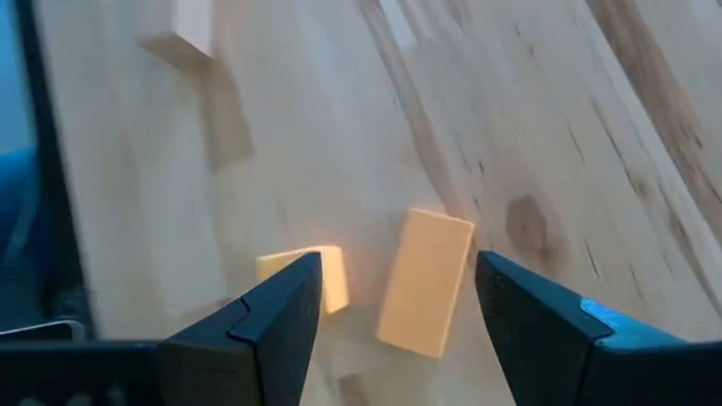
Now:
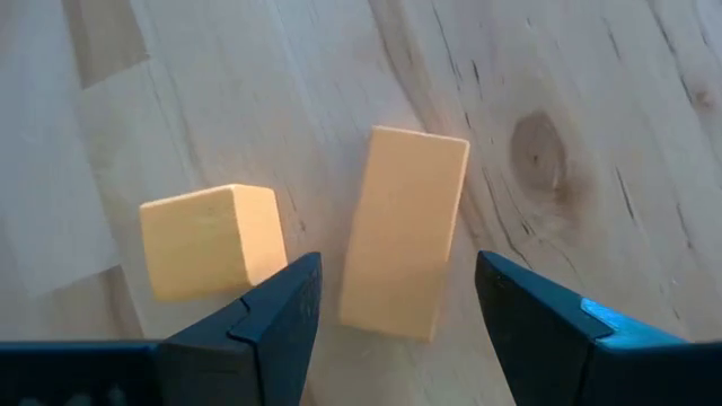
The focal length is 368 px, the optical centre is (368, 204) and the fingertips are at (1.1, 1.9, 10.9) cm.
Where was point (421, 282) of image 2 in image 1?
[438, 315]
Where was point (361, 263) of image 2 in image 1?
[396, 300]
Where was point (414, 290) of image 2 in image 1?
[433, 320]
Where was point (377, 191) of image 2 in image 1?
[411, 256]
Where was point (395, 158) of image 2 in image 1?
[423, 234]
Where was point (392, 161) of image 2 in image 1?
[421, 236]
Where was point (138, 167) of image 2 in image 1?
[248, 232]
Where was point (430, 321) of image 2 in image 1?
[440, 338]
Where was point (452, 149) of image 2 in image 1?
[461, 227]
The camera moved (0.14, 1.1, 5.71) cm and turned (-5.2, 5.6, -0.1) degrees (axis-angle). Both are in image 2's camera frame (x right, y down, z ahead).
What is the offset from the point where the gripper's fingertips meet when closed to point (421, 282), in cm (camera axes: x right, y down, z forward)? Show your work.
Match in image 1: (438, 315)
Lens distortion: small, but the shift is too small to rely on once the turn is undone
Depth: about 9.9 cm
Right of the camera = (x - centre x) * depth / focal length = (421 - 368) * 9.9 / 368 = 1.4 cm
Down from the camera = (y - centre y) * depth / focal length = (282 - 204) * 9.9 / 368 = 2.1 cm
Offset = (right, down, depth) - fingertips = (1.4, 2.1, 9.9) - (1.1, 1.9, 10.9) = (0.3, 0.2, -1.0) cm
Between the fingers? yes
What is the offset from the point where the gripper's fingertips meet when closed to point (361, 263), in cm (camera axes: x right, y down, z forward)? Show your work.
Match in image 1: (396, 300)
Lens distortion: small
Corrected for the turn = (396, 300) rotated by (5.2, -5.6, 0.1) degrees = (360, 265)
Shift in y = 265 - 263 = 2 px, too small to triangulate
Depth: about 10.1 cm
Right of the camera = (x - centre x) * depth / focal length = (361 - 368) * 10.1 / 368 = -0.2 cm
Down from the camera = (y - centre y) * depth / focal length = (263 - 204) * 10.1 / 368 = 1.6 cm
Offset = (right, down, depth) - fingertips = (-0.2, 1.6, 10.1) - (1.1, 1.9, 10.9) = (-1.3, -0.3, -0.8) cm
Between the fingers? yes
